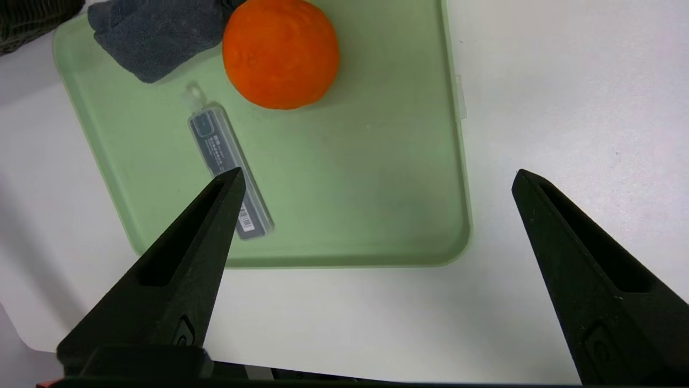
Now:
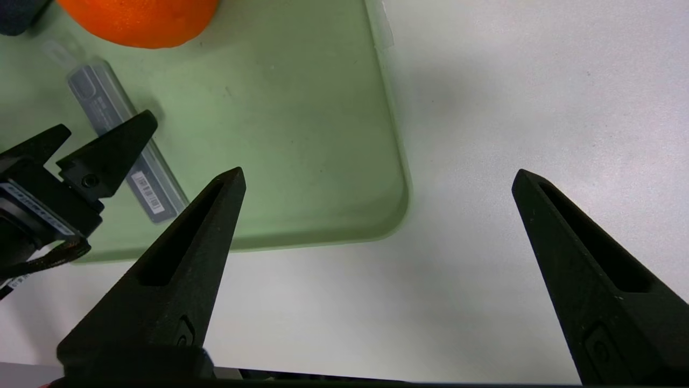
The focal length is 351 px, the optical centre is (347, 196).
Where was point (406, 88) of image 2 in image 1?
[475, 150]
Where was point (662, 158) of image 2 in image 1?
[676, 219]
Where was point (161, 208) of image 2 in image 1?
[252, 227]
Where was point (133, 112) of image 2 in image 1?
[240, 151]
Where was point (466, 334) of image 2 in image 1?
[506, 351]
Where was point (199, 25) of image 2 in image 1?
[323, 95]
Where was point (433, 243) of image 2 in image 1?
[485, 272]
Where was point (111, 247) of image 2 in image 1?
hidden
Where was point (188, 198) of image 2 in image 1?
[273, 221]
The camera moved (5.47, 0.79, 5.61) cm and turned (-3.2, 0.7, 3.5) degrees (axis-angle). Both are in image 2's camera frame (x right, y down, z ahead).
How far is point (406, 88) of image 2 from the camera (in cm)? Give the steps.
In image 1: (475, 150)
Lens distortion: small
Without the rotation = (475, 150) rotated by (3.2, -0.7, -3.5) degrees = (468, 122)
Disparity in x = 468 - 406 = 62 px
Pixels from centre = 468 - 347 = 121 px
Depth = (focal length × move right - pixels from centre × move ahead) / disparity = (351 × 5.47 - 121 × 5.61) / 62 = (1919.97 - 678.81) / 62 = 1241.16 / 62 = 20.0 cm
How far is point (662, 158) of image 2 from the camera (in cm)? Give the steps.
In image 1: (676, 219)
Lens distortion: small
Without the rotation = (676, 219) rotated by (3.2, -0.7, -3.5) degrees = (668, 179)
Disparity in y = 179 - 158 = 21 px
Pixels from centre = 179 - 196 = -17 px
Depth = (focal length × move down - pixels from centre × move ahead) / disparity = (351 × 0.79 - (-17) × 5.61) / 21 = (277.29 - (-95.37)) / 21 = 372.66 / 21 = 17.7 cm
